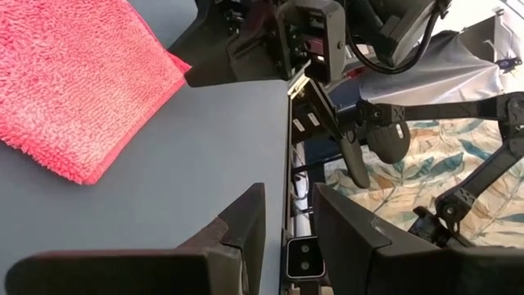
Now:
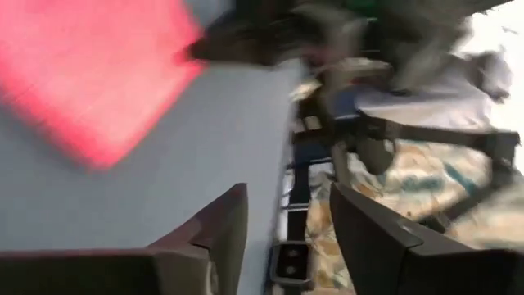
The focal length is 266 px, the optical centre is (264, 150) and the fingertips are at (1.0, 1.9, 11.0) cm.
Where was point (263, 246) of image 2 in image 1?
[278, 243]
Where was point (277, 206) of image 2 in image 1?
[286, 205]
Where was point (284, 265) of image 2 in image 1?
[299, 261]
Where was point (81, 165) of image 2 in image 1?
[70, 181]
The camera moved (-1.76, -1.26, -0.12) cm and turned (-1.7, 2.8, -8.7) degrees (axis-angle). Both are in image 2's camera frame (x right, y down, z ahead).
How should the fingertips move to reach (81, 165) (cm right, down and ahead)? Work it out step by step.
Same point in image 1: (70, 181)
Lens distortion: small
Without the rotation = (70, 181) rotated by (1.7, -2.8, 8.7) degrees = (48, 142)
Shift in x = 48 − 81 = -33 px
Pixels from centre = 48 − 264 = -216 px
Depth = (focal length × move right − pixels from centre × move ahead) ÷ shift = (266 × (-1.76) − (-216) × (-0.12)) ÷ (-33) = (-468.16 − 25.92) ÷ (-33) = -494.08 ÷ (-33) = 15.0 cm
Right of the camera ≈ -10.5 cm
Down from the camera ≈ 0.9 cm
Offset = (right, down, depth) − fingertips = (-10.5, 0.9, 15.0) − (1.0, 1.9, 11.0) = (-11.5, -1.0, 4.0) cm
Would closing now pinch that exact spot? no
